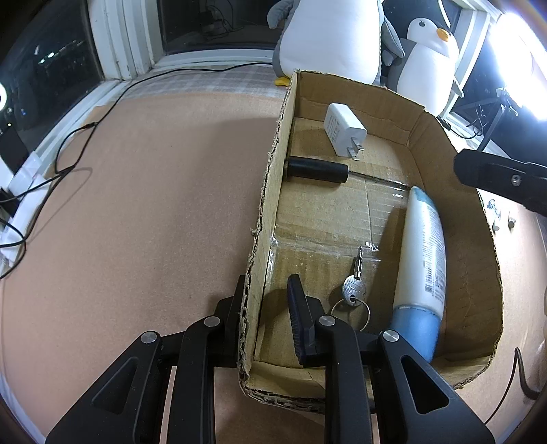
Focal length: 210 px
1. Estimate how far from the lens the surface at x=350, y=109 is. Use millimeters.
201 mm.
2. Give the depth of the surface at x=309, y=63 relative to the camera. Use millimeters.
231 mm.
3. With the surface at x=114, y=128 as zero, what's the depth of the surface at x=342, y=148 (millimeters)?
-37 mm.
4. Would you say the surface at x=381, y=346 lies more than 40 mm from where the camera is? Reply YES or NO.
YES.
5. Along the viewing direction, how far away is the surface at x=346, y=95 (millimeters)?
188 mm.
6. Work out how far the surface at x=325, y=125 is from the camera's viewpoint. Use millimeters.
199 mm.
